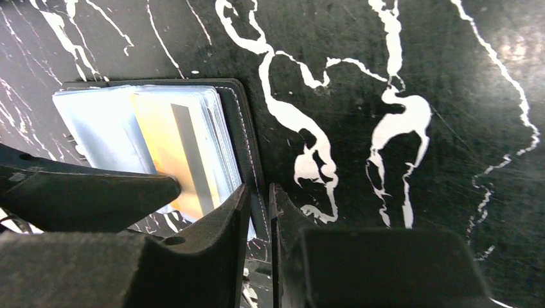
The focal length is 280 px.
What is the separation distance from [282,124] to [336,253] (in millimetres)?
98

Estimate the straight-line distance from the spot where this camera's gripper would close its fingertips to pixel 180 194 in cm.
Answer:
6.4

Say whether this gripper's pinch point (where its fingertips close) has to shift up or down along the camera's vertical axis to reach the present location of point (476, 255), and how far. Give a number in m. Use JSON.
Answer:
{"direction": "down", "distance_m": 0.023}

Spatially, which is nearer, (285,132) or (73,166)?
(285,132)

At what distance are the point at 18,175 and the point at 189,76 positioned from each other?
0.10 meters

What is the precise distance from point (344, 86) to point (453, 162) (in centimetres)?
4.7

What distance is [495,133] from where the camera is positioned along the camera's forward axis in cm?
8.8

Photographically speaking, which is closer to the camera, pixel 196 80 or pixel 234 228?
pixel 234 228

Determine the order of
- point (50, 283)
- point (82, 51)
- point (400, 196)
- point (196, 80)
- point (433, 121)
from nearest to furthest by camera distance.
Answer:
1. point (50, 283)
2. point (433, 121)
3. point (400, 196)
4. point (196, 80)
5. point (82, 51)

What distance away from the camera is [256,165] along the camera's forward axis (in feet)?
0.48

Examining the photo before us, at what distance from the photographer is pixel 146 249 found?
0.116ft

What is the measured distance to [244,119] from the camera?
0.436 feet

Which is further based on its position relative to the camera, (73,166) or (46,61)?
(46,61)

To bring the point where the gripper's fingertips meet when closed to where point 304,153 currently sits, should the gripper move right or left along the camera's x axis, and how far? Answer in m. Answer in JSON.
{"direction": "right", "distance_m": 0.023}

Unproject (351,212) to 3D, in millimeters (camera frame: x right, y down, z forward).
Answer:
(38, 27, 134)

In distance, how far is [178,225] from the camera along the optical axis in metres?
0.24

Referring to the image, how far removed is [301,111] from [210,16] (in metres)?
0.06

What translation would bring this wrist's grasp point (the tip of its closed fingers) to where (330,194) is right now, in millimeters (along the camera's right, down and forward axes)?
(36, 1, -15)

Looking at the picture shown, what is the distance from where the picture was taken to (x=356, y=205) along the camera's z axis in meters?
0.13

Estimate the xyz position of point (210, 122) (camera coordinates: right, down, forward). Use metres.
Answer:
(-0.031, -0.017, 0.136)

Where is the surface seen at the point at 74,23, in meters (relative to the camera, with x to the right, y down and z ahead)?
(-0.118, -0.079, 0.164)

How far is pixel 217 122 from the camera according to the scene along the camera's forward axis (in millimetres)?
137

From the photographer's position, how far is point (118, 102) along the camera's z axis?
6.60 inches

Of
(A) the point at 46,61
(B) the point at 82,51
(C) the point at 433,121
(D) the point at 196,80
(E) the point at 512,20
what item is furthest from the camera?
(A) the point at 46,61

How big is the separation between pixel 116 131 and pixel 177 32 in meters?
0.09

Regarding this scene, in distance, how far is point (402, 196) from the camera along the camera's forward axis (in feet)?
0.38
